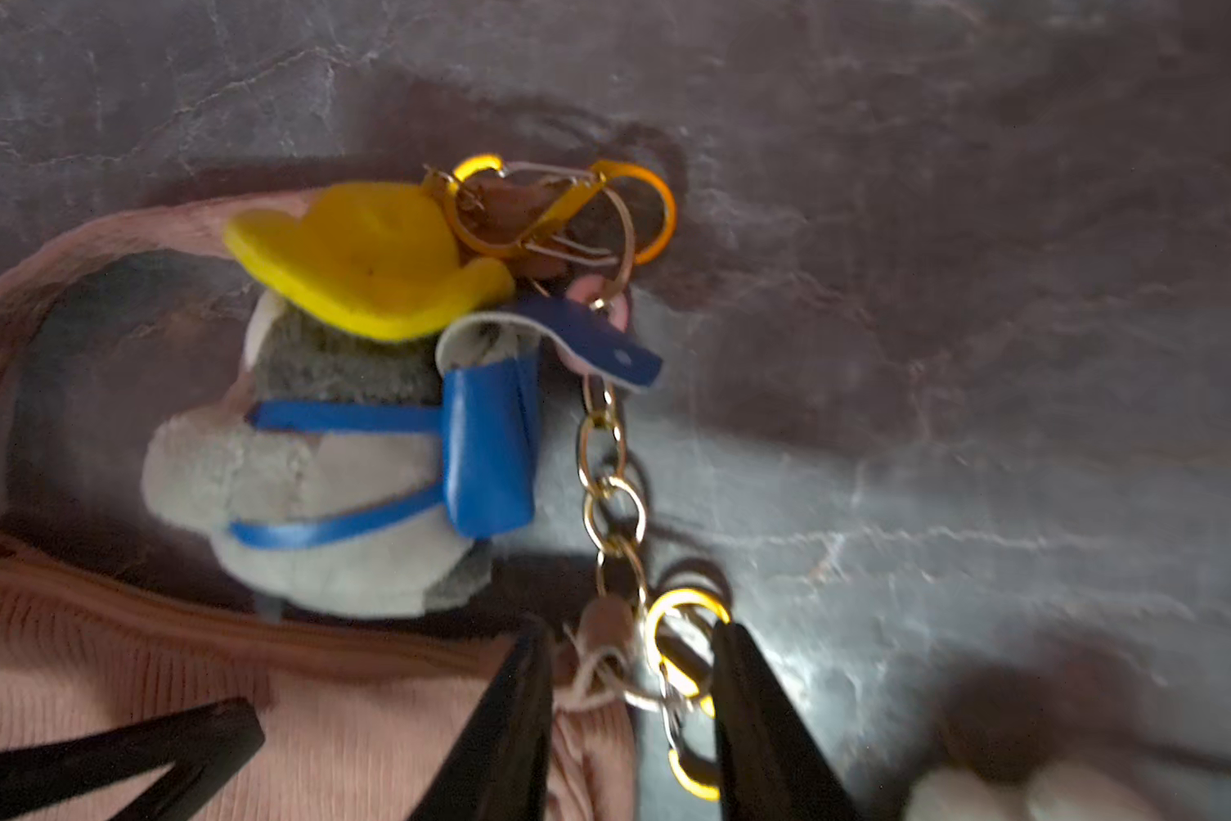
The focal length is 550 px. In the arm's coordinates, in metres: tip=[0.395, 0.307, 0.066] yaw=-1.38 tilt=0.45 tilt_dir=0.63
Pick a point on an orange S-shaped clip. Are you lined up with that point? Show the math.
Orange S-shaped clip: at (587, 182)
Spot straight below the gripper: (666, 537)
Offset right in the image ≈ -0.019 m
Offset up in the image ≈ 0.086 m
Image right, in the arm's axes = (cos(yaw), sin(yaw)) = (cos(-1.38), sin(-1.38)) = (0.190, -0.982)
Image up, in the arm's axes = (-sin(yaw), cos(yaw)) = (0.982, 0.190)
Move = offset right * image right + offset up * image up = -0.019 * (0.190, -0.982) + 0.086 * (0.982, 0.190) = (0.081, 0.035) m
Goal = tip + move = (0.395, 0.307) + (0.081, 0.035) = (0.476, 0.342) m
Length of the move = sqrt(0.081^2 + 0.035^2) = 0.088 m
Lined up (within 0.02 m)? 0.088 >= 0.02, so no
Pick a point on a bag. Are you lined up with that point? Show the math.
Bag: at (4, 649)
Spot straight below the gripper: (666, 537)
Offset right in the image ≈ -0.189 m
Offset up in the image ≈ -0.037 m
Image right, in the arm's axes = (cos(yaw), sin(yaw)) = (cos(-1.38), sin(-1.38)) = (0.190, -0.982)
Image up, in the arm's axes = (-sin(yaw), cos(yaw)) = (0.982, 0.190)
Move = offset right * image right + offset up * image up = -0.189 * (0.190, -0.982) + (-0.037) * (0.982, 0.190) = (-0.072, 0.179) m
Goal = tip + move = (0.395, 0.307) + (-0.072, 0.179) = (0.323, 0.486) m
Length of the move = sqrt((-0.072)^2 + 0.179^2) = 0.193 m
Lined up (within 0.02 m)? 0.193 >= 0.02, so no
